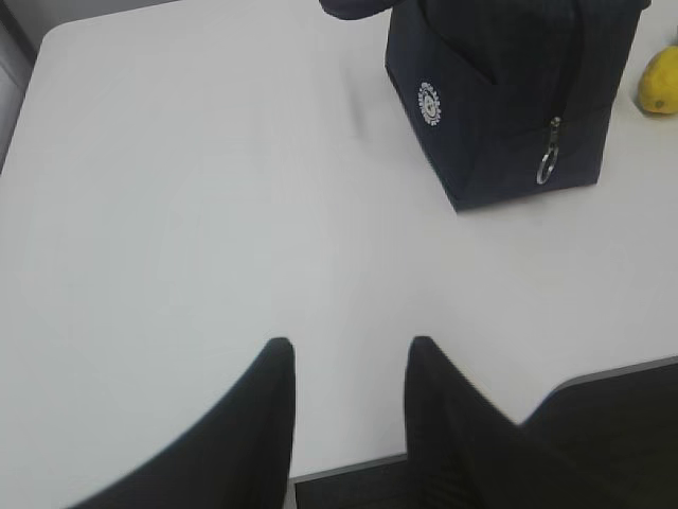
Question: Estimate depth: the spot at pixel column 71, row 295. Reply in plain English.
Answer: Relative to the camera, the spot at pixel column 71, row 295 sits at a depth of 43.0 cm.

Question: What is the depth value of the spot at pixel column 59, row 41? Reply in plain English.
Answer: The spot at pixel column 59, row 41 is at a depth of 66.3 cm.

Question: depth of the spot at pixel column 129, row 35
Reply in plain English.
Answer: The z-distance from the camera to the spot at pixel column 129, row 35 is 64.9 cm.

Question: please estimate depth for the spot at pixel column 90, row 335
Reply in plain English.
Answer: The camera is separated from the spot at pixel column 90, row 335 by 40.6 cm.

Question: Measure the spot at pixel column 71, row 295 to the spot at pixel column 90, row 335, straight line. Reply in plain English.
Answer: The estimated distance from the spot at pixel column 90, row 335 to the spot at pixel column 71, row 295 is 4.6 cm.

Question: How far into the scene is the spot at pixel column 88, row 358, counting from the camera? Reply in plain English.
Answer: The depth at the spot at pixel column 88, row 358 is 39.5 cm.

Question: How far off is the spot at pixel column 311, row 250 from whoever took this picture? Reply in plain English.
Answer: The camera is separated from the spot at pixel column 311, row 250 by 42.6 cm.

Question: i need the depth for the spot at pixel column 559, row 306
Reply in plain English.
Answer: From where the picture was taken, the spot at pixel column 559, row 306 is about 37.1 cm away.

